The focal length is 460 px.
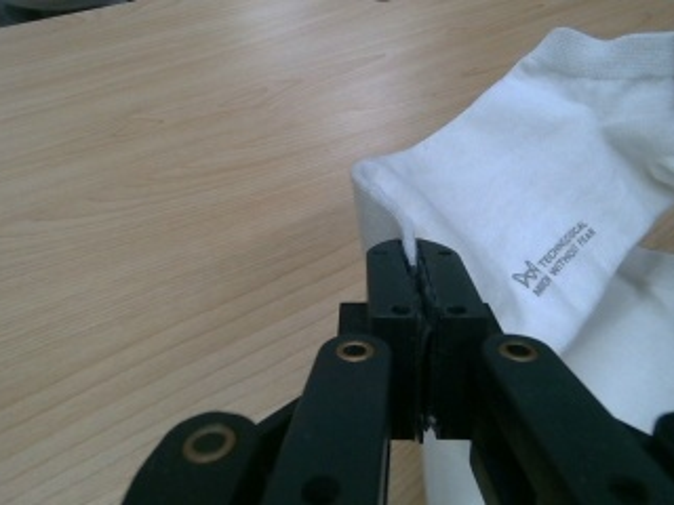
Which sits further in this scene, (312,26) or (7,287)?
(312,26)

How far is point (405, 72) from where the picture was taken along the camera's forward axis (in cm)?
33.3

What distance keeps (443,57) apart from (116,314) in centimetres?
28.7

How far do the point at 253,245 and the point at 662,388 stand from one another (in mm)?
195

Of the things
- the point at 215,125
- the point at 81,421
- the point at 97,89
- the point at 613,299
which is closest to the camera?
the point at 81,421

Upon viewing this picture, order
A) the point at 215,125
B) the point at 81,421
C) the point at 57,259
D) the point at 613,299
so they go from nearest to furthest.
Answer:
the point at 81,421 < the point at 613,299 < the point at 57,259 < the point at 215,125

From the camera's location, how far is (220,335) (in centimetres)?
20.6

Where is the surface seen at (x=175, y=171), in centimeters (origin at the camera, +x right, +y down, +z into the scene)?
(-9.4, -4.7, 27.3)

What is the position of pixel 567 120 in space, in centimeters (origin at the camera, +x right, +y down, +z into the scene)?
(8.7, -4.9, 16.7)

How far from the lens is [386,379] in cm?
6.4

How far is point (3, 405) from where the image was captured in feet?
0.622

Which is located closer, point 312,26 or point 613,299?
point 613,299

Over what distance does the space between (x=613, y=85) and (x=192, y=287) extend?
0.647 feet

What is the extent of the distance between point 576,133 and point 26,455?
23.9 cm

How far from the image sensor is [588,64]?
16.3 cm

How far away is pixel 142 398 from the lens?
18.9 cm

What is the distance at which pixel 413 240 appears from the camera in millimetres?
104

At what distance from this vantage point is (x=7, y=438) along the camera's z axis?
0.181 metres

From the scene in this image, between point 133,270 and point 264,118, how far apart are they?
13.1 cm

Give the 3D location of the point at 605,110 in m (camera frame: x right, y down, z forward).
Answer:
(0.100, -0.053, 0.164)

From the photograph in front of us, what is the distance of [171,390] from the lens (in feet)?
0.626

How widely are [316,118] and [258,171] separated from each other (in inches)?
2.37

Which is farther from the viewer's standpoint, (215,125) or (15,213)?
(215,125)
